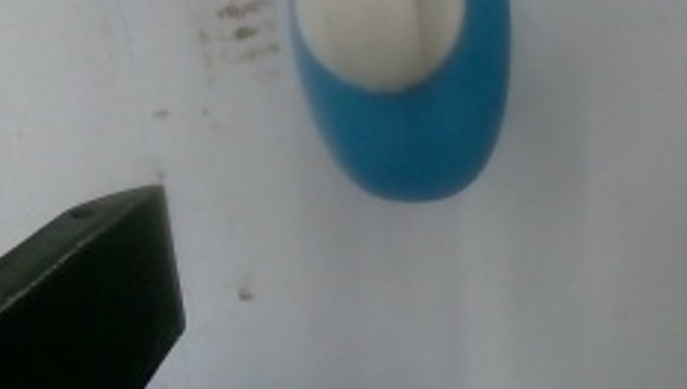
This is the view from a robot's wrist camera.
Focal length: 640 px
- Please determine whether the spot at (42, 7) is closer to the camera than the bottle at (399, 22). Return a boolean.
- false
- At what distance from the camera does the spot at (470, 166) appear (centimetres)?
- 16.3 cm
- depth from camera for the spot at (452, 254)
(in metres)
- 0.324 m
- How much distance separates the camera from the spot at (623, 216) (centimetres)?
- 30.1 cm
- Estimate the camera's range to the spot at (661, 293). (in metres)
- 0.305 m
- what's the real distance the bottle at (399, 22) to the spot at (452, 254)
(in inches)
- 8.7 in
